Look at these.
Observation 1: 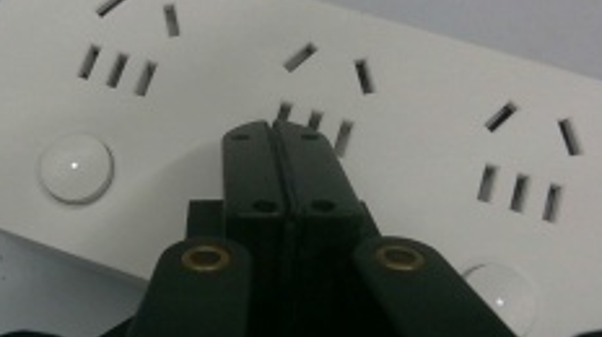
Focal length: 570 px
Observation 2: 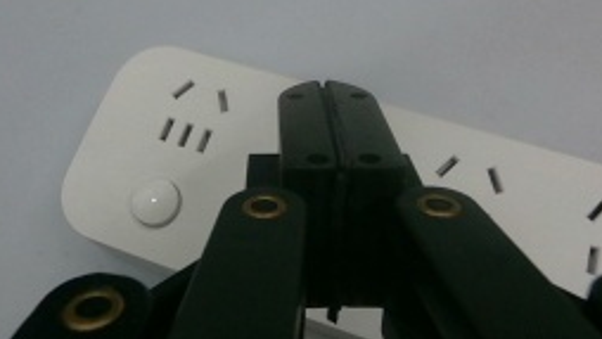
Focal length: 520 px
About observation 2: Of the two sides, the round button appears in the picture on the left.
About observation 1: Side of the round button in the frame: left.
